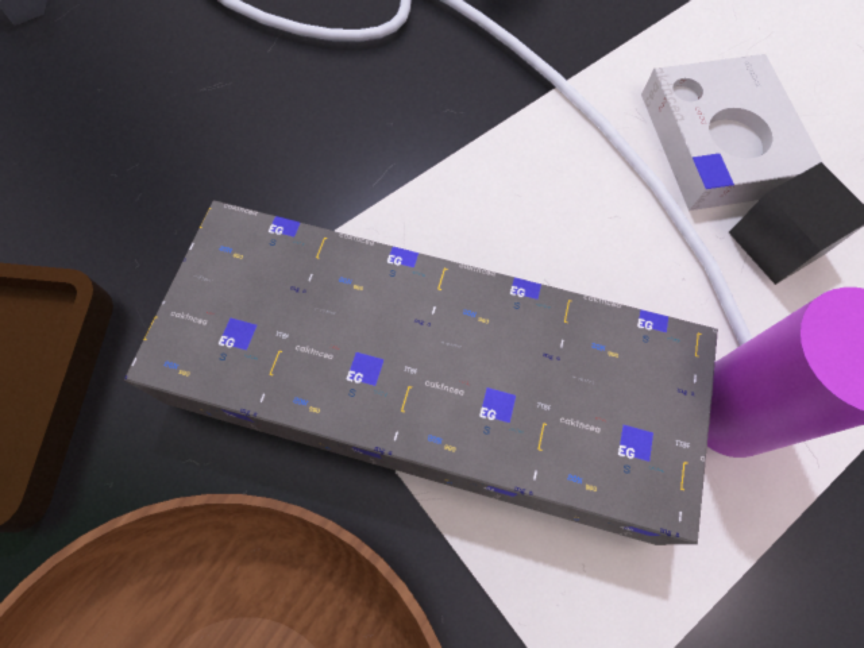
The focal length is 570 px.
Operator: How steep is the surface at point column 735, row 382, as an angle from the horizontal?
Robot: approximately 90 degrees
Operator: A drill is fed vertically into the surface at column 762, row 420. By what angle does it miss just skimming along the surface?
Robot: approximately 0 degrees
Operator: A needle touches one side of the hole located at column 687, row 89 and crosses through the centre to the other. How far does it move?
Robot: approximately 1.7 cm
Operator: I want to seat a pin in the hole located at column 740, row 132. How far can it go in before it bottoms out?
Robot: approximately 0.9 cm
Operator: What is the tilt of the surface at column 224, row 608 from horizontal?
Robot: approximately 25 degrees
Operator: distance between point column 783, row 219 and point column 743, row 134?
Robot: approximately 7.3 cm
